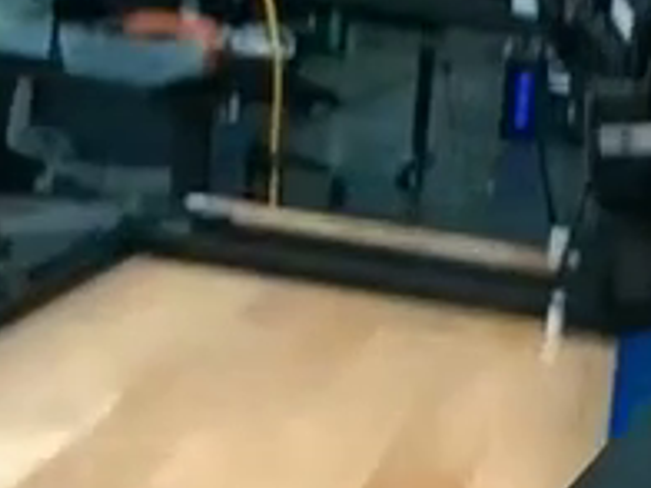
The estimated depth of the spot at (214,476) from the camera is 21.4 inches.
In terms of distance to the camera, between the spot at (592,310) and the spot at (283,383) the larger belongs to the spot at (592,310).
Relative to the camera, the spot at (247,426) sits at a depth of 23.4 inches.
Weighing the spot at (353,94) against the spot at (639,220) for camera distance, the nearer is the spot at (639,220).
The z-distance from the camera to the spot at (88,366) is 25.7 inches.
